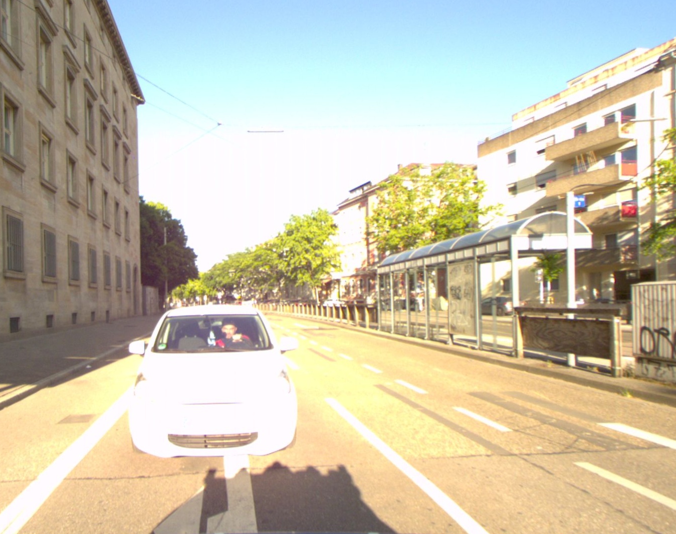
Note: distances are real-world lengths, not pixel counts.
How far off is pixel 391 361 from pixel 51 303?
47.5 ft

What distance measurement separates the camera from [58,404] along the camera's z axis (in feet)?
21.7

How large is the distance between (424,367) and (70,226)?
58.9 feet

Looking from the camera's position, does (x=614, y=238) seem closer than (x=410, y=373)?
No

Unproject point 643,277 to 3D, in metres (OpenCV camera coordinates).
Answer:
(22.05, 1.12, 42.15)

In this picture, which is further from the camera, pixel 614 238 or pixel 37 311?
pixel 614 238

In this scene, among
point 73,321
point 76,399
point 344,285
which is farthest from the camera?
point 344,285

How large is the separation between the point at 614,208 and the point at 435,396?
33164 millimetres

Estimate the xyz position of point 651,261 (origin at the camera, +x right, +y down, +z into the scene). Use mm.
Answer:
(19151, -70, 35922)

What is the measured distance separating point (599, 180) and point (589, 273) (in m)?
6.84

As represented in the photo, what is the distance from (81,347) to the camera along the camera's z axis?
13744 mm

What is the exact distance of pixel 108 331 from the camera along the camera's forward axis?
20150 millimetres

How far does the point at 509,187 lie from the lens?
46026 mm

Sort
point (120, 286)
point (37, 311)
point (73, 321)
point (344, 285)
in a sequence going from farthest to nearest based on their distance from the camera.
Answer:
point (344, 285)
point (120, 286)
point (73, 321)
point (37, 311)

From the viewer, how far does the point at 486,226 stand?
4785 centimetres

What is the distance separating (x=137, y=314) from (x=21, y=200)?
23.2m

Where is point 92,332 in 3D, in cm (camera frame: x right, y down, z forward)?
(-1160, 303, 1924)

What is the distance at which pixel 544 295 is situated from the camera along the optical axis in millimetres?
42411

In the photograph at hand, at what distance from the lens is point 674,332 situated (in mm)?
7504

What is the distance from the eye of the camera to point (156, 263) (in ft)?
155

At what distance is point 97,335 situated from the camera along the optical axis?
1788 cm

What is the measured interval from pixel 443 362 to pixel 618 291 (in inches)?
1349

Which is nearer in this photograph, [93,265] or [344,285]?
[93,265]
